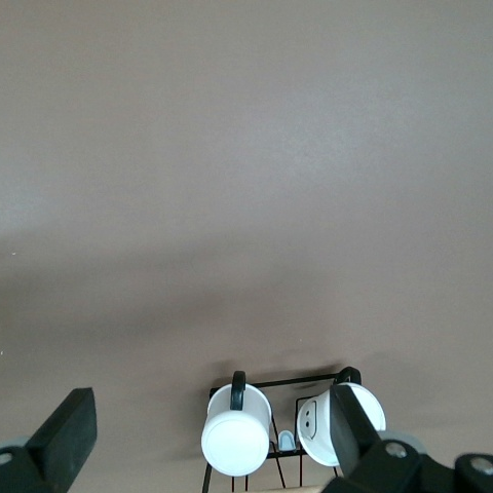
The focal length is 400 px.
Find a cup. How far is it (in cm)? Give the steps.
Location: (235, 430)
Edges: (206, 421), (269, 426)
Apparent size = sqrt((269 - 206)^2 + (426 - 421)^2) = 63 px
Actual size: about 8.2 cm
Depth = focal length * actual size / apparent size = 400 * 8.2 / 63 = 52.1 cm
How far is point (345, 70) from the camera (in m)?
0.56
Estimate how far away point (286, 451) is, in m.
0.57
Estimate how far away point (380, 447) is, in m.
0.11
